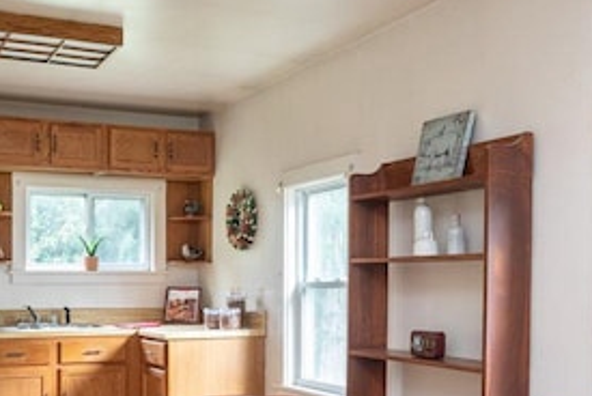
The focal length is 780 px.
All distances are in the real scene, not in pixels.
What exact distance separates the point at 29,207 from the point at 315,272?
7.22 feet

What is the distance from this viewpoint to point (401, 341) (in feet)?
12.4

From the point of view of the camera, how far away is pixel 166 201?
5.97 metres

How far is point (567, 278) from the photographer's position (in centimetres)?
290

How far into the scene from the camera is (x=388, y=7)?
375 centimetres

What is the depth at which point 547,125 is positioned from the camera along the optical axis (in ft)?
10.00

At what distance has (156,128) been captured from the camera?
5.84 m

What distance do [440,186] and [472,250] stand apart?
34 centimetres

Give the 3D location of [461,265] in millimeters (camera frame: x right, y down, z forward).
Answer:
(726, 304, 3419)

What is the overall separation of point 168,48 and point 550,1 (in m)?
2.10

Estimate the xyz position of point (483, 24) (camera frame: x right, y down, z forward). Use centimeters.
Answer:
(79, -72, 341)

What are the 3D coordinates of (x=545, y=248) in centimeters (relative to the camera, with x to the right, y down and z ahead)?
(95, 20, 300)

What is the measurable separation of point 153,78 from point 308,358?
202 cm

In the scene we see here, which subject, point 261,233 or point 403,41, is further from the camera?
point 261,233

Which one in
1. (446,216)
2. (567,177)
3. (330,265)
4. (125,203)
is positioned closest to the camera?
(567,177)

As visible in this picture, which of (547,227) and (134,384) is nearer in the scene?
(547,227)

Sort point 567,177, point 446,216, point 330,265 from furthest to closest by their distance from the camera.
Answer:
point 330,265
point 446,216
point 567,177

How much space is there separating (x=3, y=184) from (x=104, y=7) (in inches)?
87.9

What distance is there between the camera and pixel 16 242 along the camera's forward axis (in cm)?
542

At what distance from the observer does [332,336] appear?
4495 millimetres

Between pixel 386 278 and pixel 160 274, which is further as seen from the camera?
pixel 160 274

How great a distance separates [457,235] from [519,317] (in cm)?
49

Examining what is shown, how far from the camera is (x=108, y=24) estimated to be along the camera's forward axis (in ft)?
12.9
